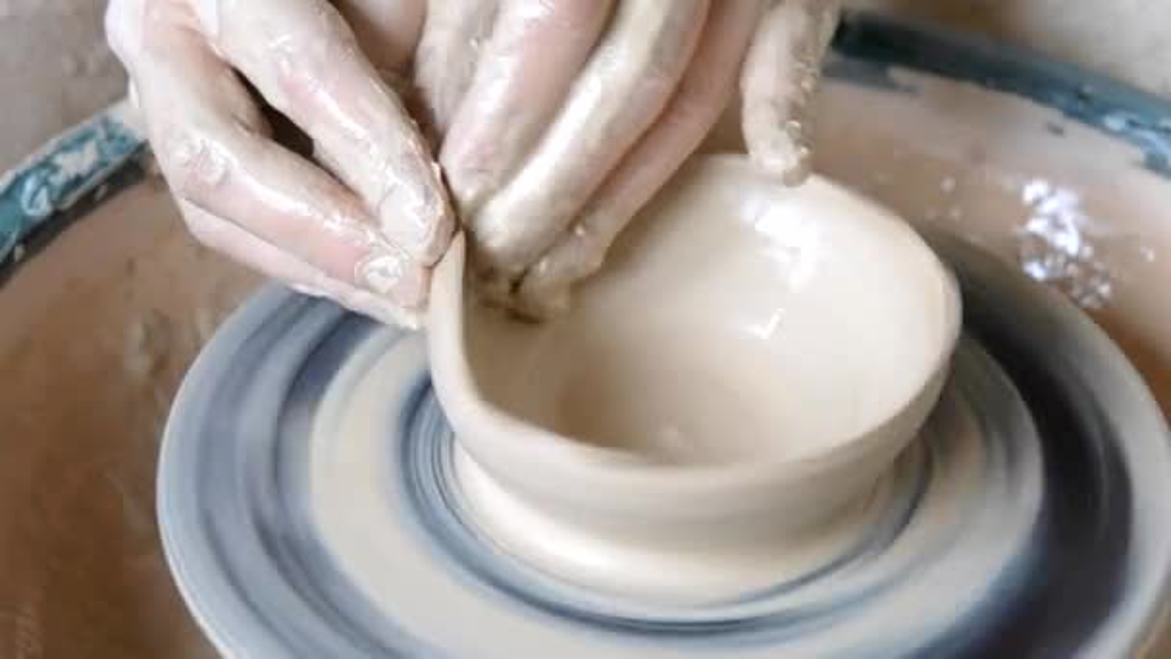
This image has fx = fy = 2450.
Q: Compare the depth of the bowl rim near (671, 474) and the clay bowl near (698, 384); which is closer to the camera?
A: the bowl rim
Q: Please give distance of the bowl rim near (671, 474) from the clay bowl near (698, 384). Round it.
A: 5 inches
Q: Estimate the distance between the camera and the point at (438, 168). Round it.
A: 23 inches
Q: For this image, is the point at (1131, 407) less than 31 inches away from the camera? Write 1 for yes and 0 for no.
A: 1
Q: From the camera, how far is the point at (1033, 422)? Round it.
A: 25 inches
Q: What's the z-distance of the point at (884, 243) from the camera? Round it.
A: 24 inches
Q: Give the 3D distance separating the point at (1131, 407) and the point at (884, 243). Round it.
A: 3 inches
